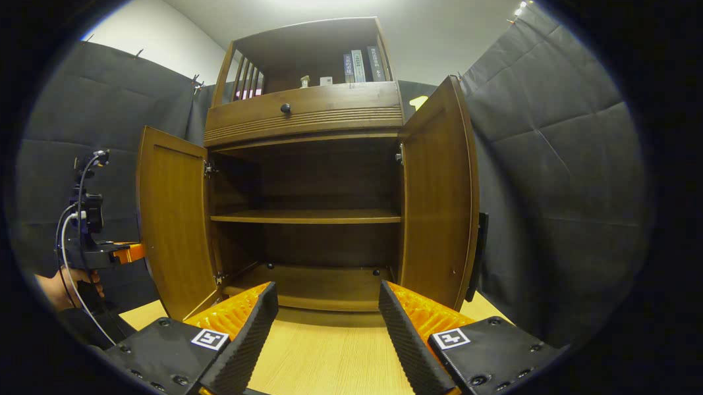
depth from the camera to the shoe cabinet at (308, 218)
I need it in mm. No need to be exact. 492 mm
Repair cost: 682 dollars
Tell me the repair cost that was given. The repair cost is 682 dollars.
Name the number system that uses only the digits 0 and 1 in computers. Binary
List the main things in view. Wooden cabinet, books, pale wood table, dark curtains, gripper fingers, another handheld device
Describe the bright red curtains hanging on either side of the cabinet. The curtains beside the cabinet are not bright red but dark grey.
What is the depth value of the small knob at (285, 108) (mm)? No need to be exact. 455 mm
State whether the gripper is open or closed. The gripper is open, with a wide gap between its two fingers.
